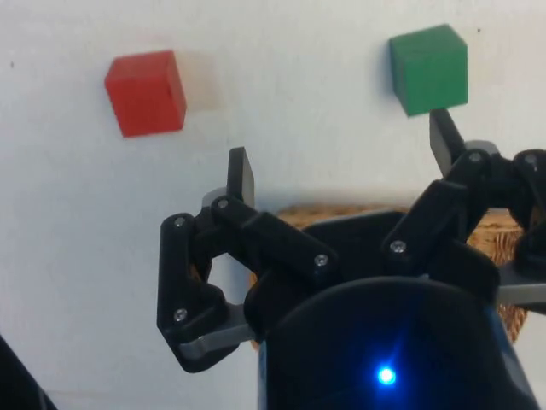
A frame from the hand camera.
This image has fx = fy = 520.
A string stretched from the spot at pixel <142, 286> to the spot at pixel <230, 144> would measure 21.2 cm.
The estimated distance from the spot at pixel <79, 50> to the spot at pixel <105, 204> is 15.6 cm.
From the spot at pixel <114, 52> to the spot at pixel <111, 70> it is 2.8 cm.
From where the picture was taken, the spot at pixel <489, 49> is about 44.5 cm away.
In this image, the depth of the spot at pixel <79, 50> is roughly 43.1 cm.
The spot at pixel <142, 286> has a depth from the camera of 59.5 cm.
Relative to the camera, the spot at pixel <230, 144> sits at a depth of 48.9 cm.
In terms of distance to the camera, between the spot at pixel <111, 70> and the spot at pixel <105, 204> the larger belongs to the spot at pixel <105, 204>.
